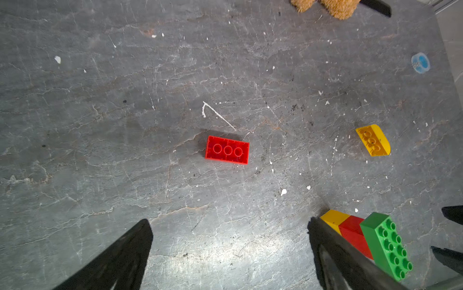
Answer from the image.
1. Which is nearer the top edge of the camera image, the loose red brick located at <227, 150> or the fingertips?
The loose red brick located at <227, 150> is nearer the top of the camera image than the fingertips.
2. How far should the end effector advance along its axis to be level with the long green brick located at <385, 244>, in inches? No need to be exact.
2 in forward.
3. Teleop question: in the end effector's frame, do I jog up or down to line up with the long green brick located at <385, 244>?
Move down.
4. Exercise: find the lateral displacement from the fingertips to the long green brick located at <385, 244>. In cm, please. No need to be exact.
From here, 19 cm right.
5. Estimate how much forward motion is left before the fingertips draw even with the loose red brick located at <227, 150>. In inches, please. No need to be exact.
Roughly 6 in ahead of the tips.
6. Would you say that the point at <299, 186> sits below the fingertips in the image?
No.
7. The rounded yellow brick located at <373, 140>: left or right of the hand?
Easy: right.
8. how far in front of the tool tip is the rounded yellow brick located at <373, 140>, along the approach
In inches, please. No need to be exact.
9 in from the fingertips.
